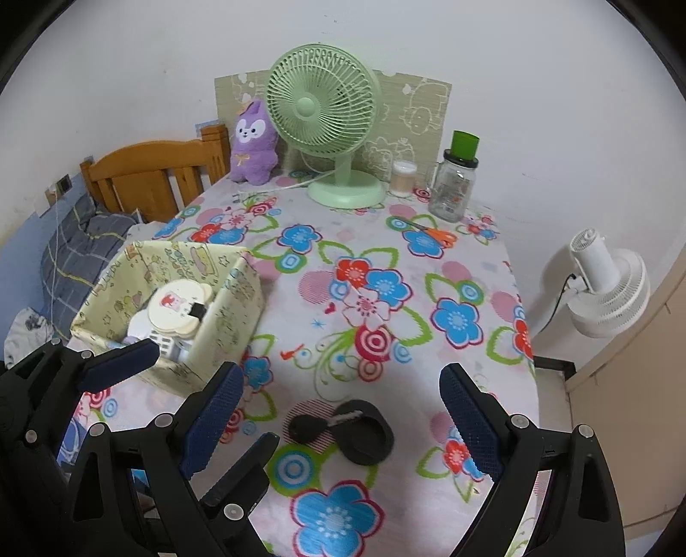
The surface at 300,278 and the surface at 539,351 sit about 117.4 cm from each other.
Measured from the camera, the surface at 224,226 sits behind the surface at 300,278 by 8.8 cm.
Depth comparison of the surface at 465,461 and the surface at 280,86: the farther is the surface at 280,86.
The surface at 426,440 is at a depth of 22.9 cm.
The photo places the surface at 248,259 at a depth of 26.6 cm.
